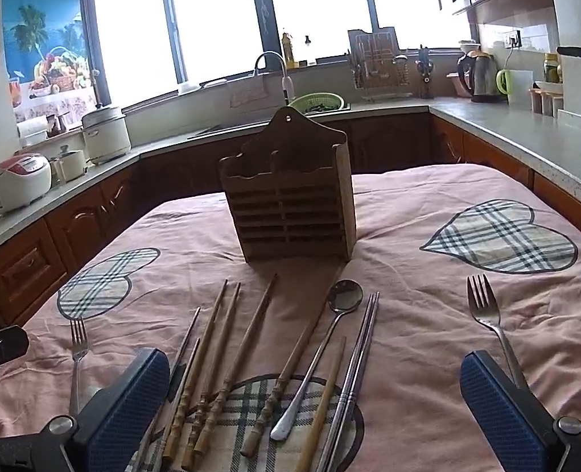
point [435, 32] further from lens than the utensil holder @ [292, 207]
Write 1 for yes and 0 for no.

1

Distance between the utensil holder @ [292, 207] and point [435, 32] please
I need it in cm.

Roughly 193.0 cm.

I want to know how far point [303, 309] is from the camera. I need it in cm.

Roughly 32.5 cm.

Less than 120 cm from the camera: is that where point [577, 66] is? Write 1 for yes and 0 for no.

1

